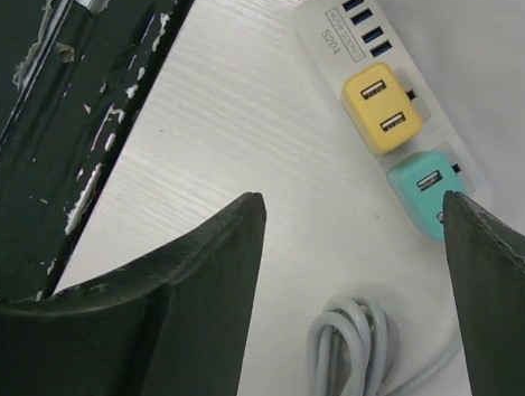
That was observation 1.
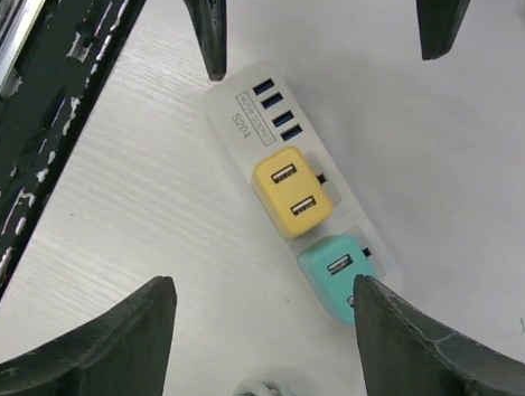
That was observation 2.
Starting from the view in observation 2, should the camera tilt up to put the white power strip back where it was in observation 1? no
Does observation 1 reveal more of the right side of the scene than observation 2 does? no
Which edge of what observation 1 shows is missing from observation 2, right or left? left
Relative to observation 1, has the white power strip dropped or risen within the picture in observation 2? dropped
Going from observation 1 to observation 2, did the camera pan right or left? right
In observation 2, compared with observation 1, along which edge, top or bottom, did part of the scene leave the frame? bottom
